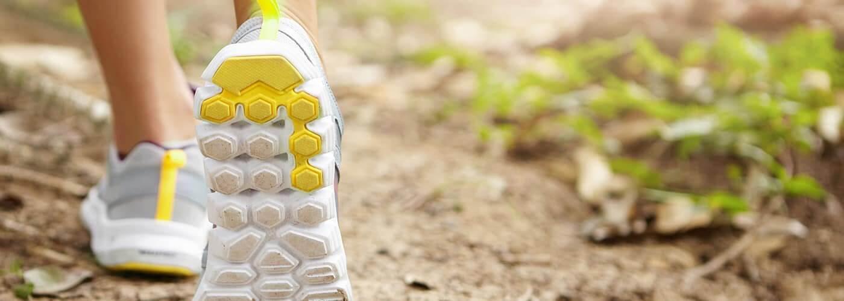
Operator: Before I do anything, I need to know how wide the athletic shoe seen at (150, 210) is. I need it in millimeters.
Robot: About 88 millimeters.
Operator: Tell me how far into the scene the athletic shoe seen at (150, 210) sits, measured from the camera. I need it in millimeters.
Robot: I'd say 814 millimeters.
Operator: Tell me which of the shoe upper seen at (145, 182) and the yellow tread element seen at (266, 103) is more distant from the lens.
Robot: It would be the shoe upper.
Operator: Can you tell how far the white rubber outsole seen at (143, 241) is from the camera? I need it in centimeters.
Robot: The white rubber outsole seen at (143, 241) sits about 80.0 centimeters away.
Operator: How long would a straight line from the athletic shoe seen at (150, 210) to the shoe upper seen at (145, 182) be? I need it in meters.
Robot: Straight line: 0.021 meters.
